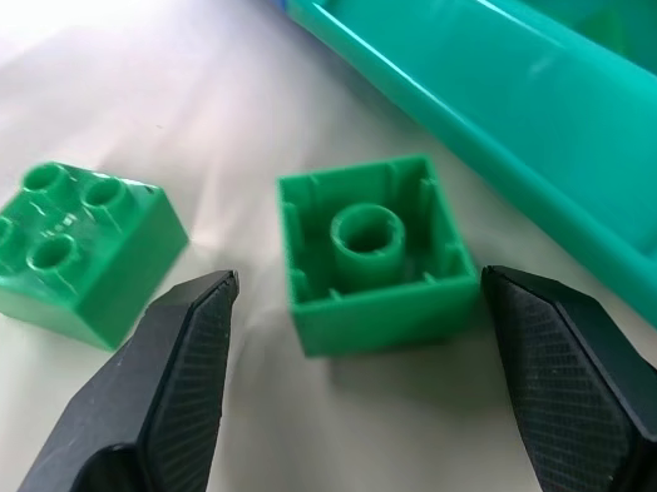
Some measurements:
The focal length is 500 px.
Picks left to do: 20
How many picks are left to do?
There are 20 picks left to do.
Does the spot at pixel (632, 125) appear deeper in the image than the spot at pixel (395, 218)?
no
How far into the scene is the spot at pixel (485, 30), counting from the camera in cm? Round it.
about 8 cm
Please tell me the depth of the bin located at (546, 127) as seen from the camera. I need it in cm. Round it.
about 7 cm
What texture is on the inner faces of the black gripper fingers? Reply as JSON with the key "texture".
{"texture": "ridged"}
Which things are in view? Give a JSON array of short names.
["green toy brick", "green toy brick", "teal plastic container", "black gripper finger", "black gripper finger"]
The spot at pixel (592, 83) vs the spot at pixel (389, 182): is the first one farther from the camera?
no
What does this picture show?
Two black gripper fingers are on either side of an upturned green toy brick on a pale surface, with another green brick to the left and a teal plastic container at the upper right.
